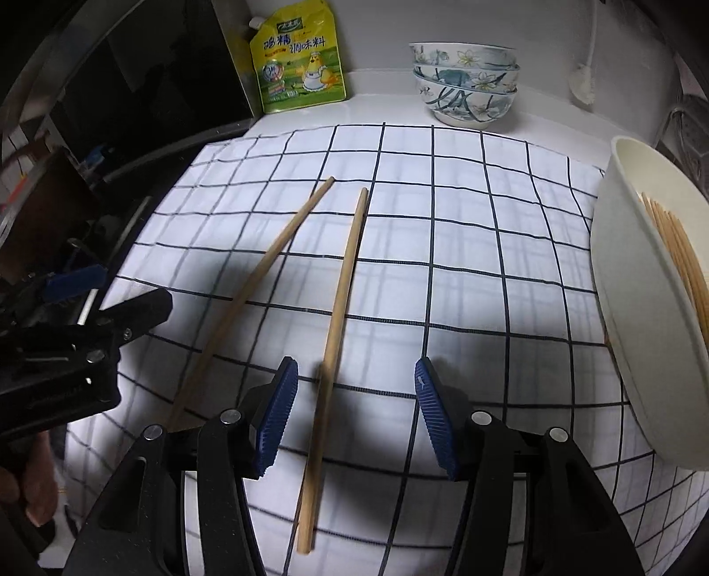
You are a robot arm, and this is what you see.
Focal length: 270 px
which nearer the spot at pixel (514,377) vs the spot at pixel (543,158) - the spot at pixel (514,377)
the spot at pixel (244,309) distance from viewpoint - 160mm
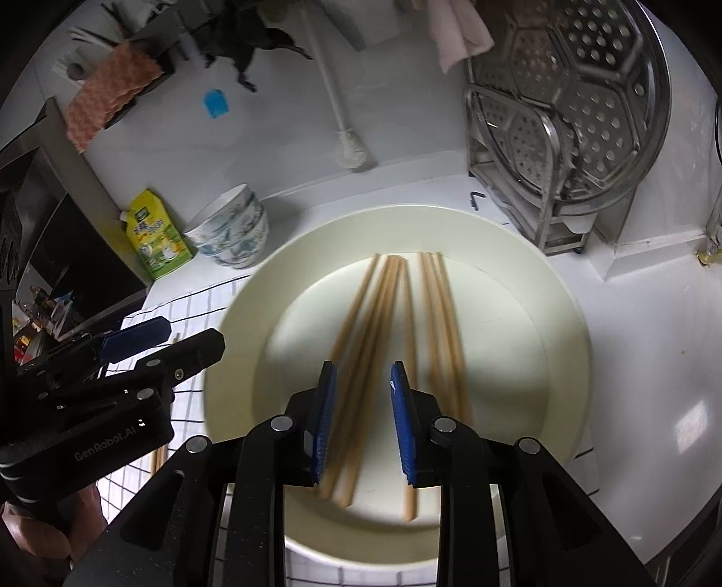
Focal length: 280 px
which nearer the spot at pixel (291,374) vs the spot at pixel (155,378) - the spot at pixel (155,378)
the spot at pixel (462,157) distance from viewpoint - 386mm
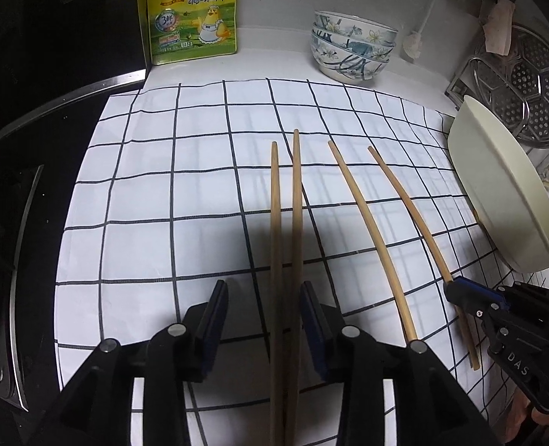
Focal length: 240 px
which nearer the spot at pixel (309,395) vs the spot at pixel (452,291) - the spot at pixel (309,395)
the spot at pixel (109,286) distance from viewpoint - 108mm
